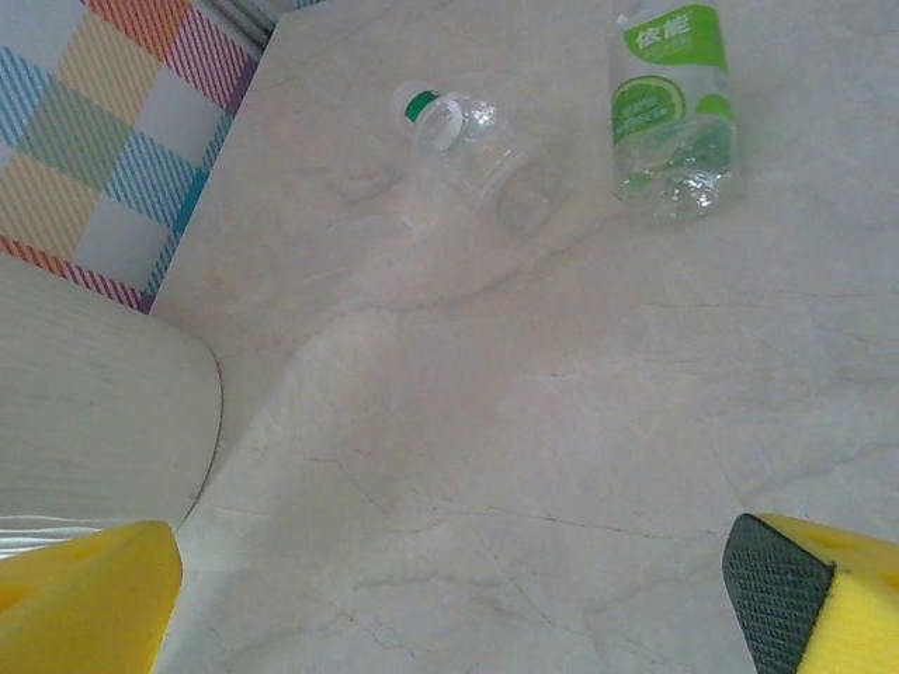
> Which side of the image centre is crowded by the bin seen at (99,400), left or right?
a: right b: left
b
> Someone behind the camera has a finger on the green cap seen at (420,106). Should I tell them to slide it right or left to reach the green label seen at (673,107)?
a: left b: right
b
> If this image were spun half a turn, would the gripper appear left of the green label seen at (673,107)?
a: yes b: no
b
> Which of the green cap seen at (420,106) or the green label seen at (673,107) could the wrist camera touch with a shorter straight move?
a: the green label b: the green cap
a
